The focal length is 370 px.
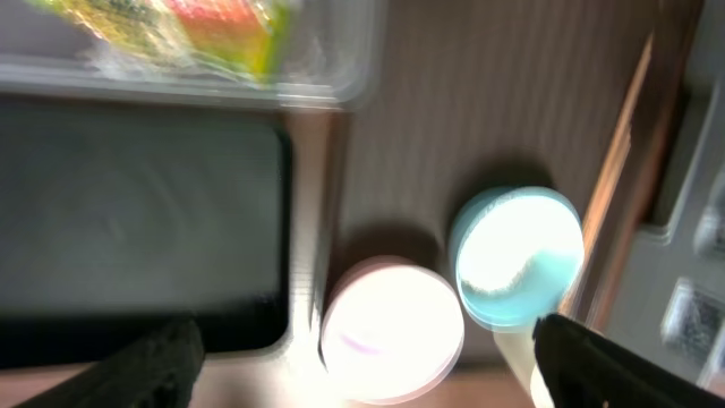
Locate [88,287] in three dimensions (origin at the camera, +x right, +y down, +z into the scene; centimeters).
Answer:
(-21.6, 6.4, 28.5)

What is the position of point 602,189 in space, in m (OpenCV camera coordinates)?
(0.234, -0.015, 0.361)

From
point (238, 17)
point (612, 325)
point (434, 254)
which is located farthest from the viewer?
point (612, 325)

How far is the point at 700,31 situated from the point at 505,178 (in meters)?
0.23

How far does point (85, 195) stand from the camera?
267 millimetres

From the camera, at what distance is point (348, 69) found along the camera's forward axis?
282mm

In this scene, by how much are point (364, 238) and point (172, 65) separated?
0.19m

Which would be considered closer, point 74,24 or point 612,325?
point 74,24

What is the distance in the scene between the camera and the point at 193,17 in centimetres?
22.4

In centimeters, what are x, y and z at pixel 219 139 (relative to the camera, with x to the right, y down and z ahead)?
(-11.0, -4.9, 27.7)

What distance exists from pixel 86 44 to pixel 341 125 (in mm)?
178

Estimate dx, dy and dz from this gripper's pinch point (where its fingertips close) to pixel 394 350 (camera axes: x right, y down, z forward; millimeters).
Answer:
(27, 96, 231)

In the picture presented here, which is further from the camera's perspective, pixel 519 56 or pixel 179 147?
pixel 519 56

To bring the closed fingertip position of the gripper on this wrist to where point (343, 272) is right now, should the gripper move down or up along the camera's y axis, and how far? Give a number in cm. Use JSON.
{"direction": "down", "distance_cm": 2.6}

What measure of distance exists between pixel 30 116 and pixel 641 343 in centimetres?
57.0

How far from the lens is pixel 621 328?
40.0cm

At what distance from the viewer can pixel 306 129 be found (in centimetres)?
28.7

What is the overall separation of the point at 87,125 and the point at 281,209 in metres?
0.15

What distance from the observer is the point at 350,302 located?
11.50 inches

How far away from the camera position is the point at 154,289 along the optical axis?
0.30m

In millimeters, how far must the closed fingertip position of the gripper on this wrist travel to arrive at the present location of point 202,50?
216

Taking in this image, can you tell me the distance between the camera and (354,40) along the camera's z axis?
0.28 meters

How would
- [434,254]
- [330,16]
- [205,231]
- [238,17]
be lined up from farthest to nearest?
[434,254] > [205,231] > [330,16] > [238,17]

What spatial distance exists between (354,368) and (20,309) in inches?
10.34

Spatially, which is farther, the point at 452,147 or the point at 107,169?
the point at 452,147

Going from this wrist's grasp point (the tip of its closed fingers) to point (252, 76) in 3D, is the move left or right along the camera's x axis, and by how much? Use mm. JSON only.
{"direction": "left", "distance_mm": 76}

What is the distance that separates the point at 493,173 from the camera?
334 mm
